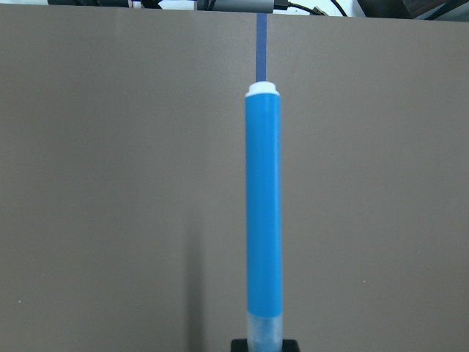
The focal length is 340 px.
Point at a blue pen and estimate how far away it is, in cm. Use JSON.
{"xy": [262, 97], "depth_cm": 12.2}
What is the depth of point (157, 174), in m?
0.312
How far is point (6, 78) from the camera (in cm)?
30.6
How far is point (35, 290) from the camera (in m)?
0.296
